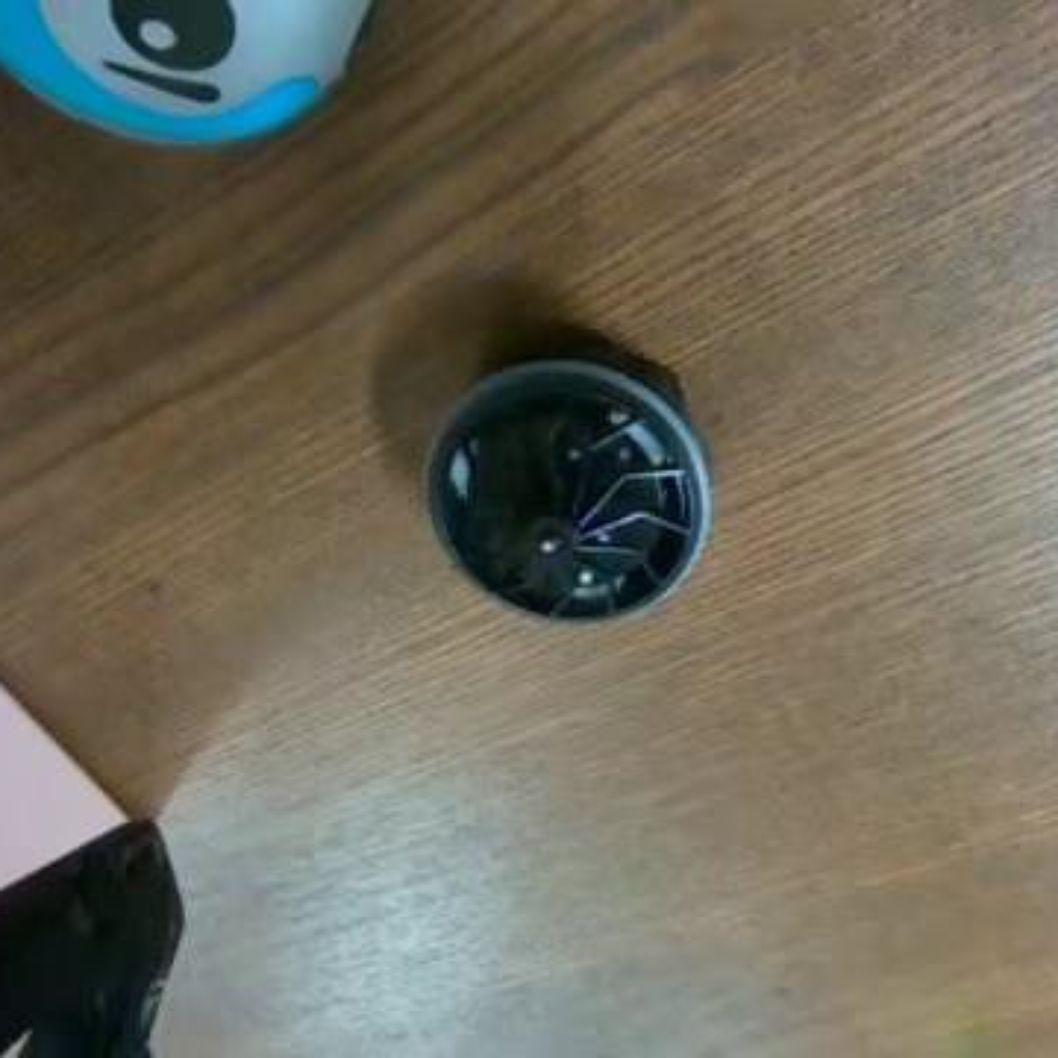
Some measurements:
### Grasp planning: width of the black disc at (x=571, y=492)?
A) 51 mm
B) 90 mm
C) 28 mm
A) 51 mm

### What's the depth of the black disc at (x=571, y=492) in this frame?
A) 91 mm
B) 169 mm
B) 169 mm

